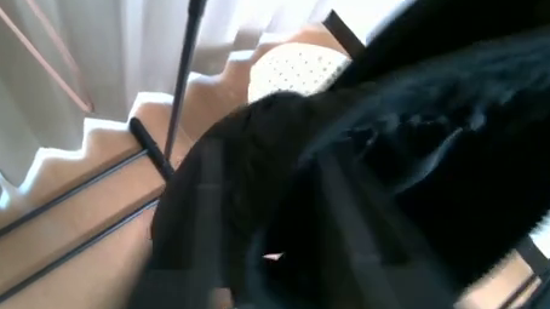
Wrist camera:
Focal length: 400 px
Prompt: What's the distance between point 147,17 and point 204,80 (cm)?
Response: 49.3

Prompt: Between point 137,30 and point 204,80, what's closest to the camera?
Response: point 137,30

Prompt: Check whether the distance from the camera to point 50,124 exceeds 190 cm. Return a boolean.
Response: false

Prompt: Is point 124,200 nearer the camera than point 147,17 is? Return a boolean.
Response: false

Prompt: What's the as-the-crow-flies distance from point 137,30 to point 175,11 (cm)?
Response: 11.9

